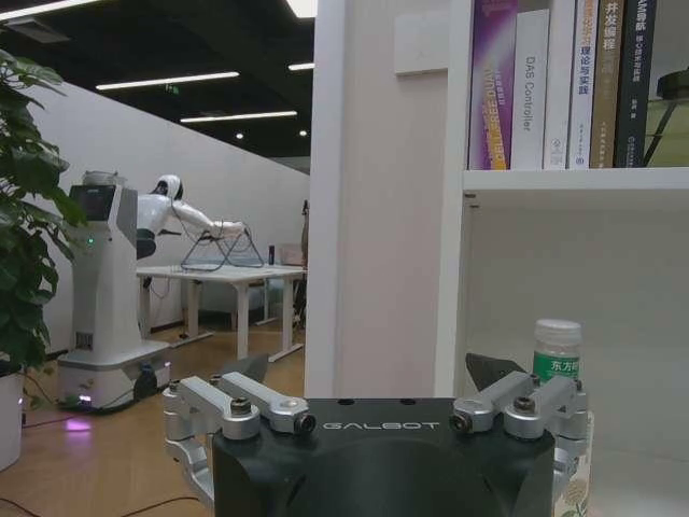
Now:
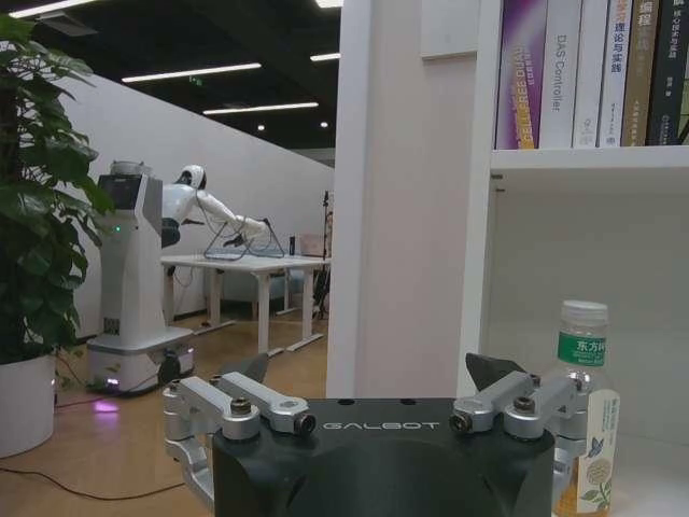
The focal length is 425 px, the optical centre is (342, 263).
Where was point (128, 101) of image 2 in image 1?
[101, 110]
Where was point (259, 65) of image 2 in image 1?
[237, 73]
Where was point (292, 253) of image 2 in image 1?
[271, 263]
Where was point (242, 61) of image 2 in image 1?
[219, 70]
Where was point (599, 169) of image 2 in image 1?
[569, 190]
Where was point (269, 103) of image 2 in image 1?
[247, 112]
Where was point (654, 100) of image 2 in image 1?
[620, 122]
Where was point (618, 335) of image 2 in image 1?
[592, 348]
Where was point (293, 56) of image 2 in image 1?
[270, 65]
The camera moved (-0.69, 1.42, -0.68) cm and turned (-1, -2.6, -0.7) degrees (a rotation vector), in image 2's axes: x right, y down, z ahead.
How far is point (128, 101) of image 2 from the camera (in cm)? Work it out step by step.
Same point in image 1: (101, 110)
Lens distortion: small
Corrected for the turn = (101, 110) rotated by (1, 2.6, 0.7) degrees = (126, 103)
Shift in x = 126 - 128 = -2 px, too small to triangulate
Depth ≈ 370.0 cm
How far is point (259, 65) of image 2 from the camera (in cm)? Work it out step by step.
Same point in image 1: (237, 73)
Lens distortion: small
Corrected for the turn = (237, 73) rotated by (1, 2.6, 0.7) degrees = (259, 65)
Shift in x = 259 - 259 = 0 px, too small to triangulate
Depth ≈ 607.9 cm
